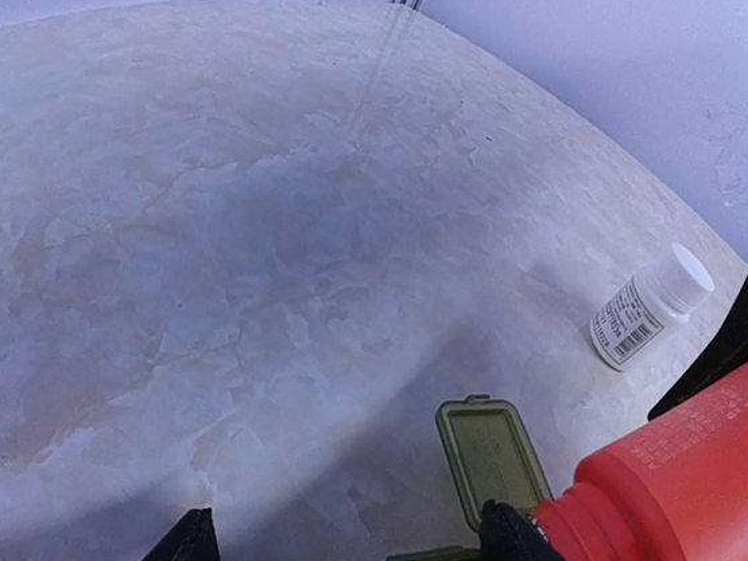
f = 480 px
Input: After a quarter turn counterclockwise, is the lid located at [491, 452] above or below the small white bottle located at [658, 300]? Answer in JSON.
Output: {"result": "below"}
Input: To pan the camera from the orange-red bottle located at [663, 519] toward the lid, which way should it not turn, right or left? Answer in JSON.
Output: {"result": "right"}
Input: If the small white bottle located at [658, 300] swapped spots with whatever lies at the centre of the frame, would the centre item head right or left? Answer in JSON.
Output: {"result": "right"}
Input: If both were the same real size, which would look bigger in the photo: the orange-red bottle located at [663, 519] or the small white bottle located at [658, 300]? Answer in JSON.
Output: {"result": "the orange-red bottle"}
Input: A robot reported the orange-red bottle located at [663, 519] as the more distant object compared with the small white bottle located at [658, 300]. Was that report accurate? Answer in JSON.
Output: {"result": "no"}
